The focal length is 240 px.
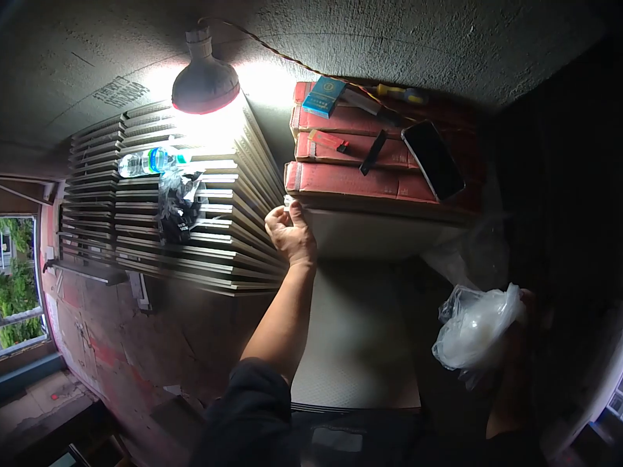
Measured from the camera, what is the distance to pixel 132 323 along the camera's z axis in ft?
4.533

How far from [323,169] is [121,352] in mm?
2158

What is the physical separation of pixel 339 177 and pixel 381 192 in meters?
0.083

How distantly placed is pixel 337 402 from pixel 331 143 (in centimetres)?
61.6

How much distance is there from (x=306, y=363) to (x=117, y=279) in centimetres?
160.3

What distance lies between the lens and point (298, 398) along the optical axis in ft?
1.748

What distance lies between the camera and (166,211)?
0.450 m

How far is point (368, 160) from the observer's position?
43.2cm

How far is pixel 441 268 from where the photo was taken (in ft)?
2.291

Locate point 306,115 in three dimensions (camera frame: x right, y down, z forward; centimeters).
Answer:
(-1.0, -24.0, 44.9)

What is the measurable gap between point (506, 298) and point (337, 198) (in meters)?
0.334

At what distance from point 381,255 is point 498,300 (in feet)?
2.358

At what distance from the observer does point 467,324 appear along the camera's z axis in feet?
0.821

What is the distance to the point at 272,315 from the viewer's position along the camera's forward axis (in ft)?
1.269

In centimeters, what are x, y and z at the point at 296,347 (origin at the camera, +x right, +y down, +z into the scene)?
(-2.5, 19.2, 37.5)

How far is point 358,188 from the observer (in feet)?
1.436

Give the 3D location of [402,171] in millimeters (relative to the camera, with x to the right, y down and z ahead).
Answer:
(175, -119, 430)

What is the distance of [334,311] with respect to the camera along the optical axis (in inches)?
36.03
